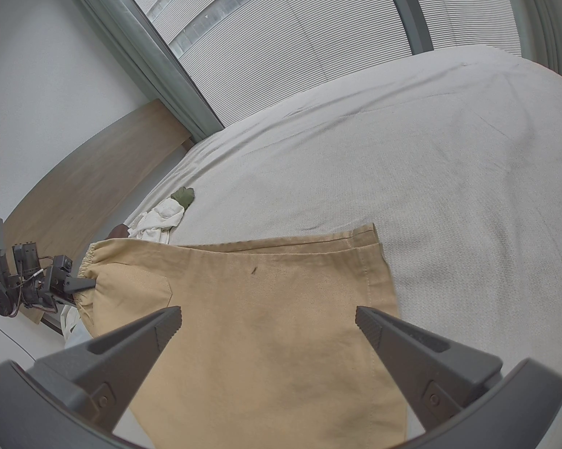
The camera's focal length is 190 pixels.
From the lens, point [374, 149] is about 25.9 cm away.
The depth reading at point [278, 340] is 15.3 cm.
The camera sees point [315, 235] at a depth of 21.2 cm.
